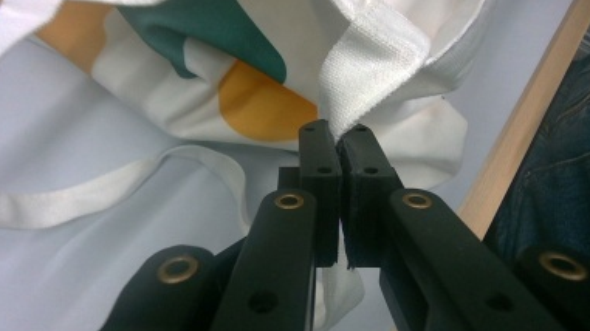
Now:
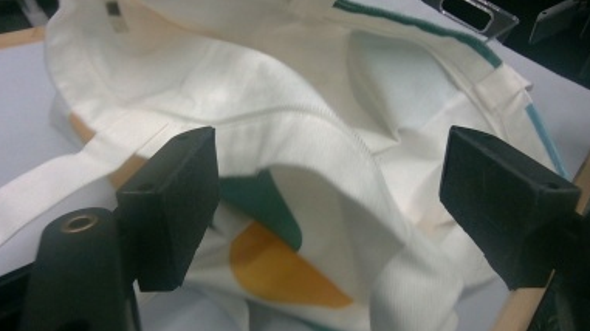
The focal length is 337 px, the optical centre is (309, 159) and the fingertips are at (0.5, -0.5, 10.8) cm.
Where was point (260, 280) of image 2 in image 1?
[256, 123]
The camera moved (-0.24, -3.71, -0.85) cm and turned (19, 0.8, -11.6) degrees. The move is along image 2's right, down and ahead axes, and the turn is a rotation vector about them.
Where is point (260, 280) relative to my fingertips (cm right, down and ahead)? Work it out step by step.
In image 1: (256, 123)
Lens distortion: small
Corrected for the turn = (256, 123) rotated by (-19, -0.8, 11.6) degrees = (247, 225)
Disparity in y = 225 - 280 = -55 px
Pixels from centre = 225 - 159 = 66 px
Depth = (focal length * move down - pixels from centre * move ahead) / disparity = (337 * (-3.71) - 66 * (-0.85)) / (-55) = (-1250.27 - (-56.1)) / (-55) = -1194.17 / (-55) = 21.7 cm
Right of the camera = (x - centre x) * depth / focal length = (260 - 309) * 21.7 / 337 = -3.2 cm
Down from the camera = (y - centre y) * depth / focal length = (280 - 159) * 21.7 / 337 = 7.8 cm
Offset = (right, down, depth) - fingertips = (-3.2, 7.8, 21.7) - (0.5, -0.5, 10.8) = (-3.7, 8.3, 10.9) cm
If I closed now, would that point be between the fingertips? no
